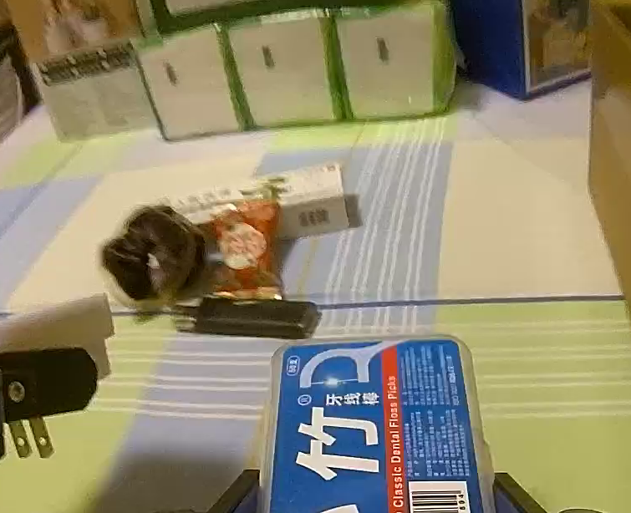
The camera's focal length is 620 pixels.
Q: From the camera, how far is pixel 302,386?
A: 0.145 metres from the camera.
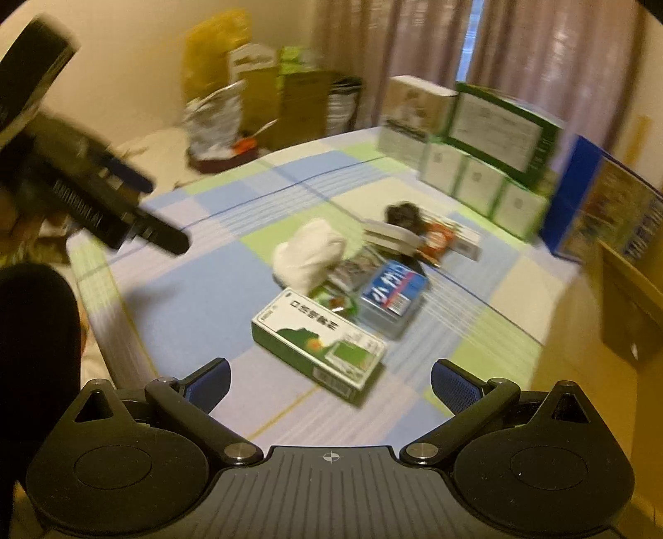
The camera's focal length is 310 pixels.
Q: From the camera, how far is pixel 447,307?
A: 0.355 metres from the camera.
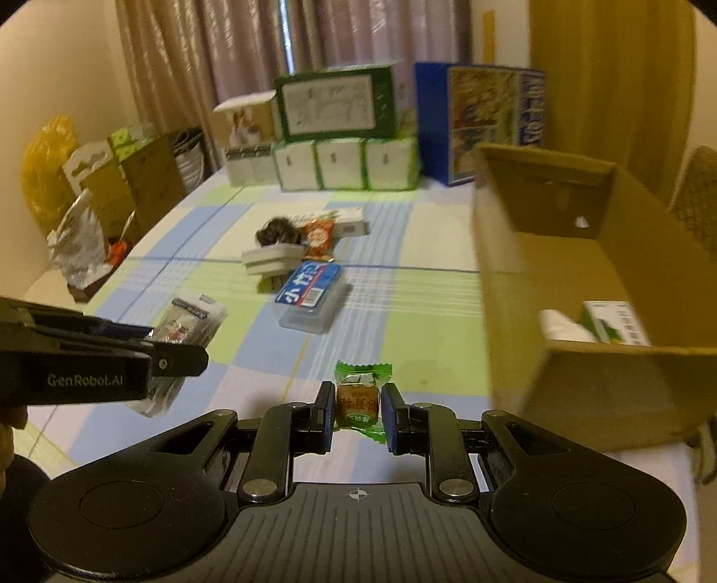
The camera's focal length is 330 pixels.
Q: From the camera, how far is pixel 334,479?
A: 0.228 metres from the camera.
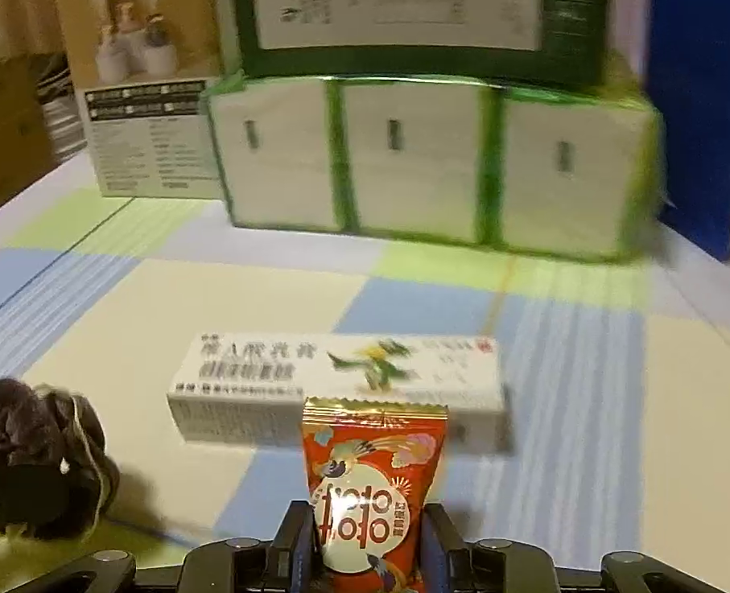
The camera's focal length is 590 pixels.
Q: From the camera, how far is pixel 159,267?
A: 0.349 metres from the camera.
